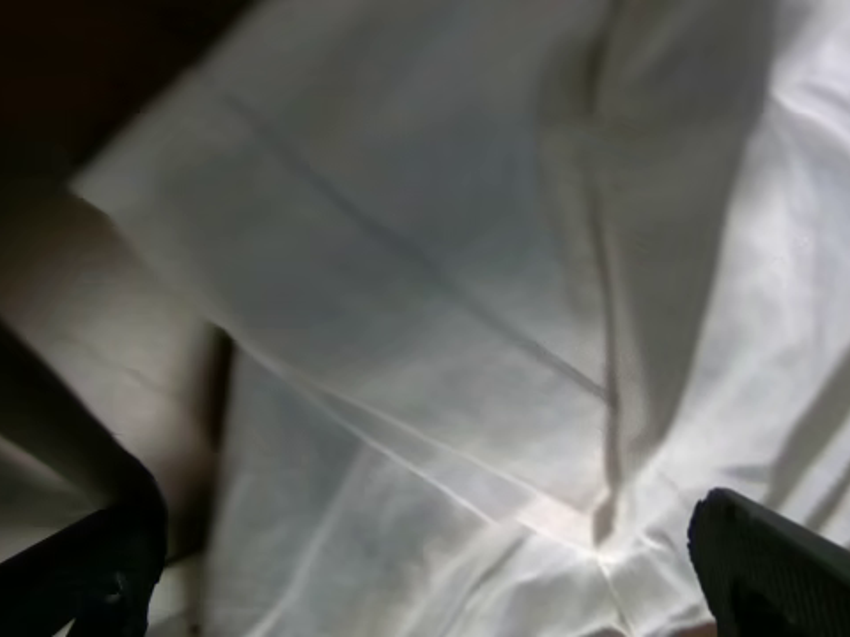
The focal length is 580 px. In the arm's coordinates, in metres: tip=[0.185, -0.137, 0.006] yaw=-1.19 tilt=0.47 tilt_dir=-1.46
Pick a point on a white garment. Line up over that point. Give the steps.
White garment: pixel (487, 200)
Where the gripper would land: (379, 450)
Error right in the picture ≈ 0.021 m
Error up in the picture ≈ 0.045 m
Picture right, in the arm's axes = (cos(yaw), sin(yaw)) = (cos(-1.19), sin(-1.19)) = (0.372, -0.928)
Picture up, in the arm's axes = (-sin(yaw), cos(yaw)) = (0.928, 0.372)
Move = error right · picture right + error up · picture up = 0.021 · (0.372, -0.928) + 0.045 · (0.928, 0.372) = (0.050, -0.003) m
Goal = tip + move = (0.185, -0.137) + (0.050, -0.003) = (0.235, -0.140) m
Distance to move = √(0.050² + (-0.003)²) = 0.050 m
Lined up to begin with (within 0.02 m)? 0.050 ≥ 0.02, so no
